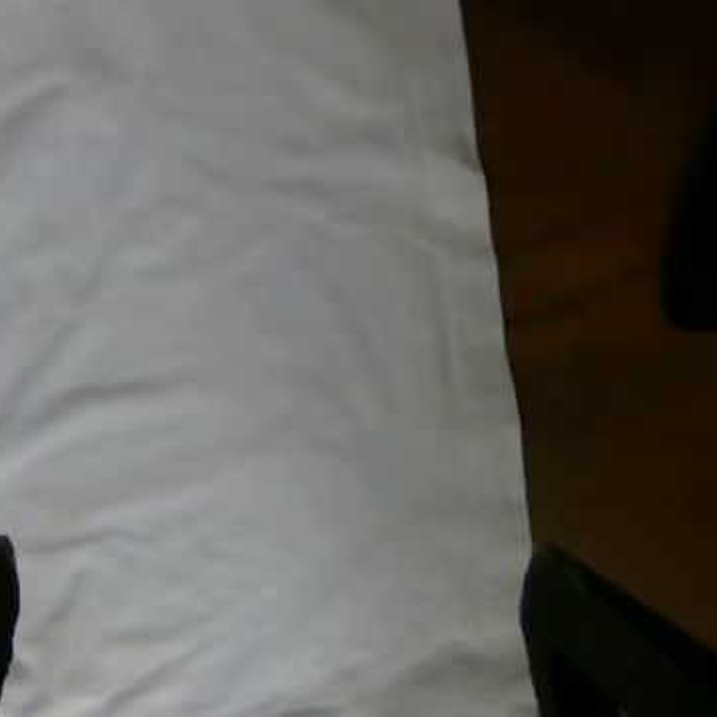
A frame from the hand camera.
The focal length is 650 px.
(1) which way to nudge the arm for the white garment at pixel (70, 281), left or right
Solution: left
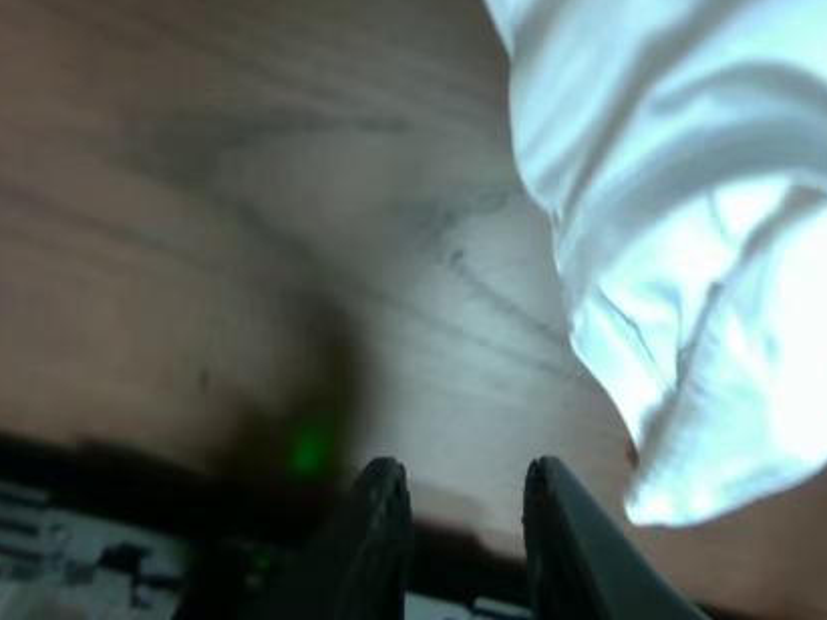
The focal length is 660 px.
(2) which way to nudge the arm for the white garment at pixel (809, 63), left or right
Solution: right
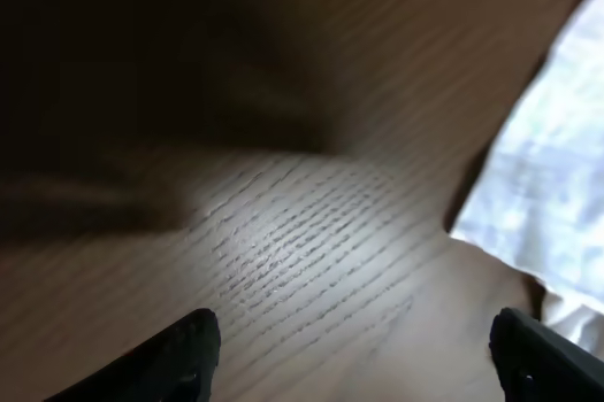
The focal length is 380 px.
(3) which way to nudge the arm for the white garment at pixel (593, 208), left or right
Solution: right
